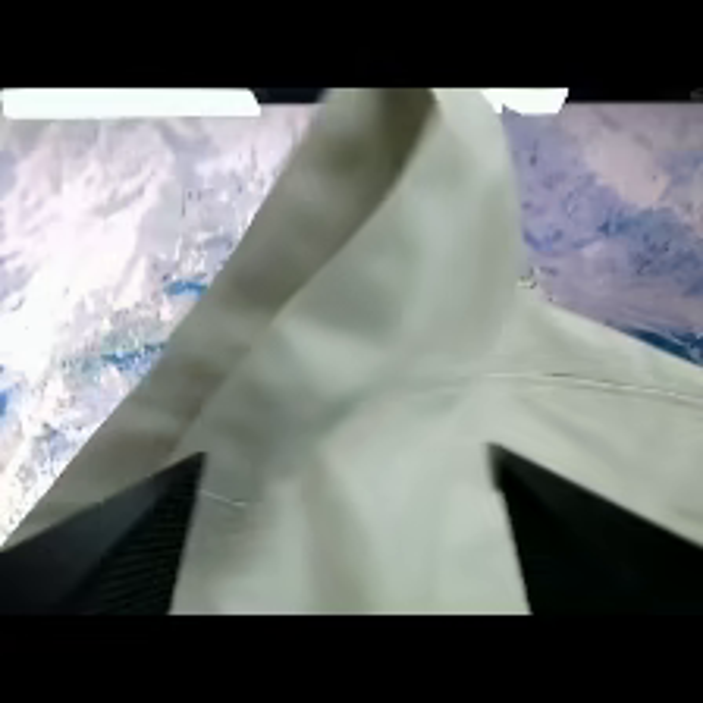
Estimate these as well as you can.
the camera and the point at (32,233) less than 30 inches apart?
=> yes
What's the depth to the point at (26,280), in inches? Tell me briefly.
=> The range from the camera to the point at (26,280) is 18.7 inches.
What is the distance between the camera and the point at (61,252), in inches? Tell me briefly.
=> The distance between the lens and the point at (61,252) is 19.3 inches.
